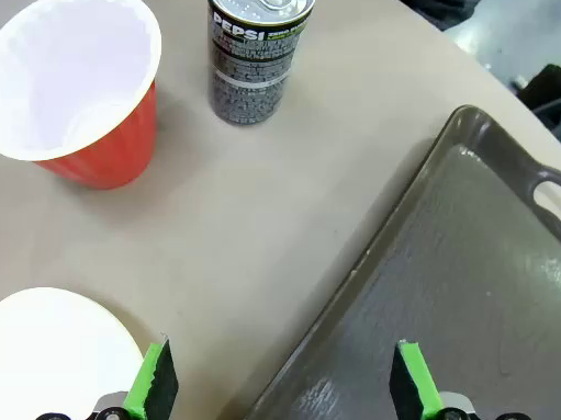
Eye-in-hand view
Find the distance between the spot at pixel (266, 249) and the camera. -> 25.6 cm
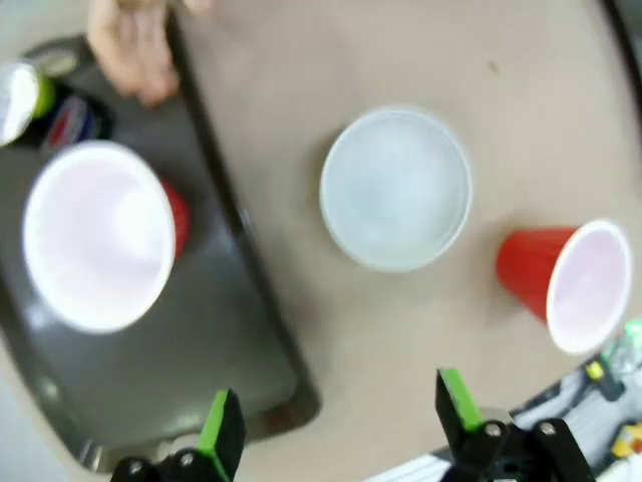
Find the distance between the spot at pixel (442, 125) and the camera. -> 28.7 cm
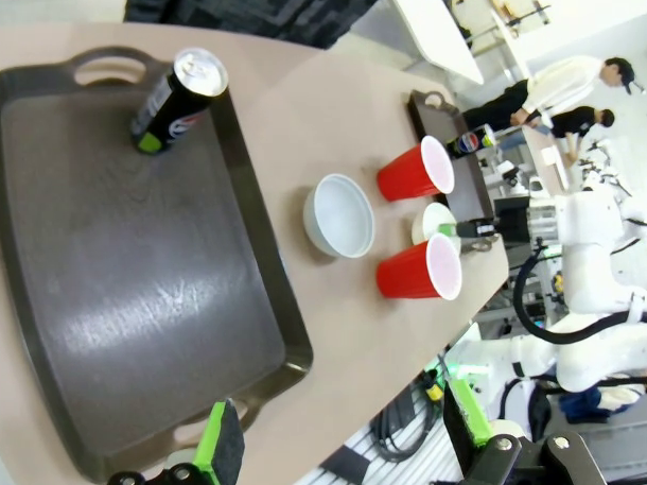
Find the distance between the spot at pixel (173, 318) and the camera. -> 36.8 cm
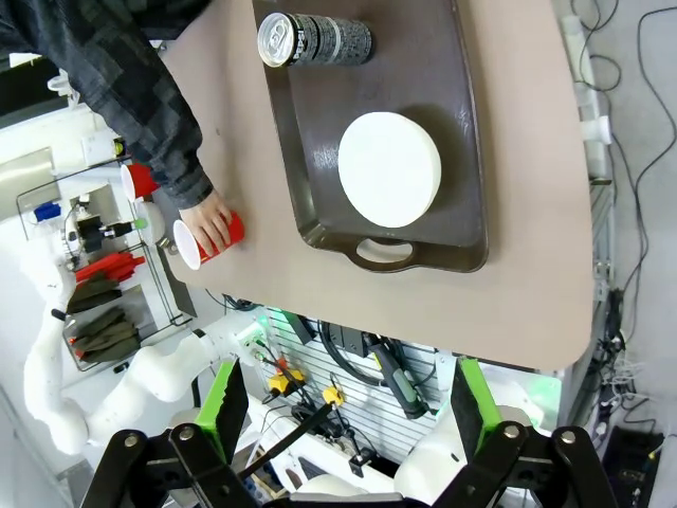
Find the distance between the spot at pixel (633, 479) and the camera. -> 98.0 cm
